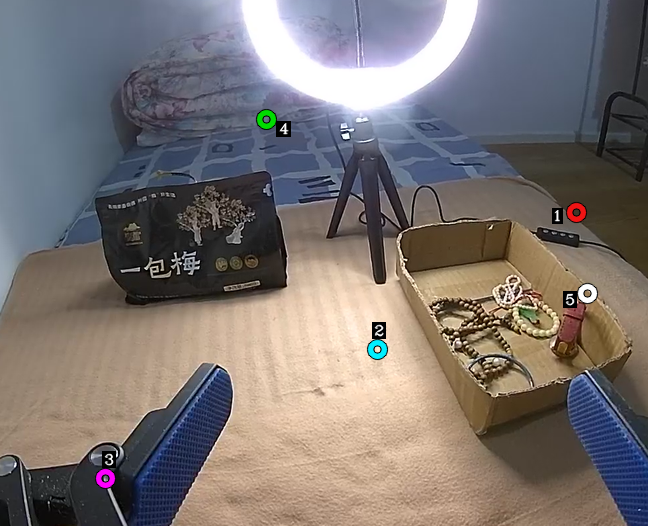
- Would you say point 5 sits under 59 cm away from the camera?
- yep
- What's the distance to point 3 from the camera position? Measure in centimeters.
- approx. 6.7 cm
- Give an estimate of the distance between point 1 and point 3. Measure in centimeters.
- approx. 154.5 cm
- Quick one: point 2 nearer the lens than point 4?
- yep
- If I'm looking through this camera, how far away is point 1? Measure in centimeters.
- approx. 126.3 cm
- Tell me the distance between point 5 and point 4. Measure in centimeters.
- approx. 105.0 cm
